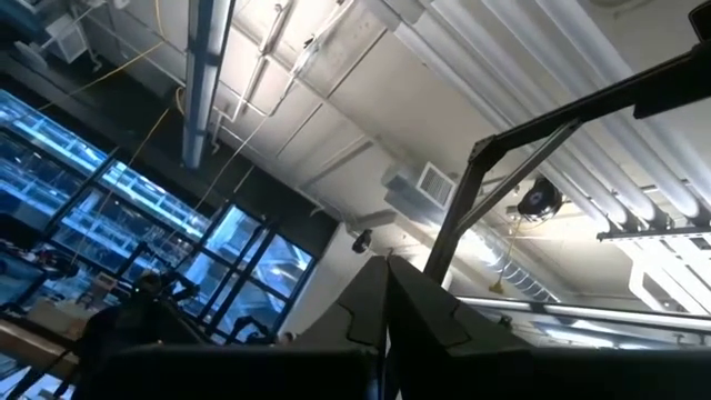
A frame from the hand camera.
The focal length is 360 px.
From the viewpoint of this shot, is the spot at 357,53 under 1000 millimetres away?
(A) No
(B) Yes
(A)
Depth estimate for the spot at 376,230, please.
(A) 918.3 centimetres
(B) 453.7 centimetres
(B)
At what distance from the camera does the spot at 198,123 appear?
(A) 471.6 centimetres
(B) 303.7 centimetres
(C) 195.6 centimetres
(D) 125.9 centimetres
(B)
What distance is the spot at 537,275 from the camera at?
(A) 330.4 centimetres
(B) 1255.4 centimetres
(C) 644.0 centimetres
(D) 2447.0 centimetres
(A)
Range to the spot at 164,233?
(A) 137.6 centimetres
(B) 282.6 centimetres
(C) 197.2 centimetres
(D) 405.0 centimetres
(D)
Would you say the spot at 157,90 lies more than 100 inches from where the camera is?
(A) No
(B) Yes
(B)
